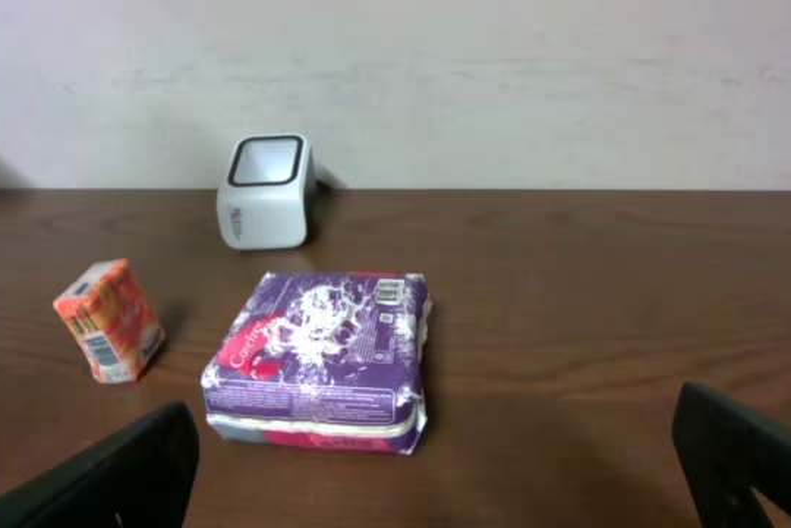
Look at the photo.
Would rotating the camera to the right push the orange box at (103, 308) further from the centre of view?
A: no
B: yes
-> B
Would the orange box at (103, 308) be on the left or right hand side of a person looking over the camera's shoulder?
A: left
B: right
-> A
